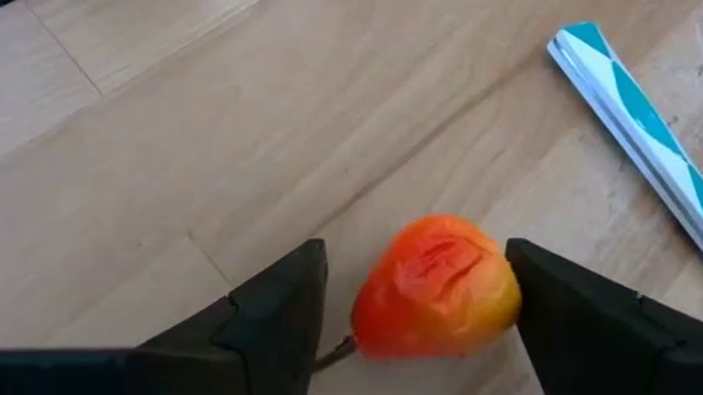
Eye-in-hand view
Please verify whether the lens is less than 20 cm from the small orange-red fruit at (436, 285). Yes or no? yes
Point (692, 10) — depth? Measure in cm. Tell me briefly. The estimated depth of point (692, 10) from the camera is 14.7 cm.
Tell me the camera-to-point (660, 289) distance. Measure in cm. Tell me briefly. The distance between the lens and point (660, 289) is 11.3 cm.
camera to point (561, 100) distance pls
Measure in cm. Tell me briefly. The depth of point (561, 100) is 13.1 cm.
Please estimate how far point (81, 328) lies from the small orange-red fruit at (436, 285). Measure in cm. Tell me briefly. The 3D distance between point (81, 328) and the small orange-red fruit at (436, 285) comes to 8.1 cm.
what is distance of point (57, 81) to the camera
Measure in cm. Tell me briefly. Measured from the camera, point (57, 81) is 12.3 cm away.
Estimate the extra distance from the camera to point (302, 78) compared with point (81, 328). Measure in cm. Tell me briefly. Measured from the camera, point (302, 78) sits behind point (81, 328) by 2.4 cm.
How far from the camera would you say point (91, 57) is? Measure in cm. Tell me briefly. Point (91, 57) lies at roughly 12.6 cm from the camera.
